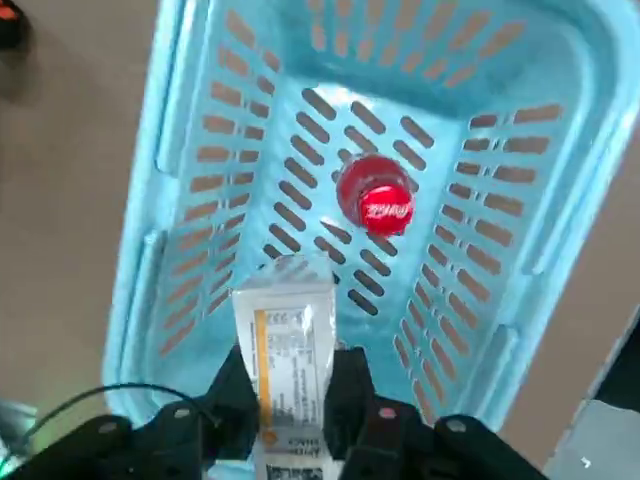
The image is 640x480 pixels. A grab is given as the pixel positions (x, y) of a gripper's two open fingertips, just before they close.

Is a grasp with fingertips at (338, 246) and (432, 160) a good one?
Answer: Yes

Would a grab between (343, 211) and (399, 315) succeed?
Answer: No

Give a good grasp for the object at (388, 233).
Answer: [[343, 227], [409, 161]]

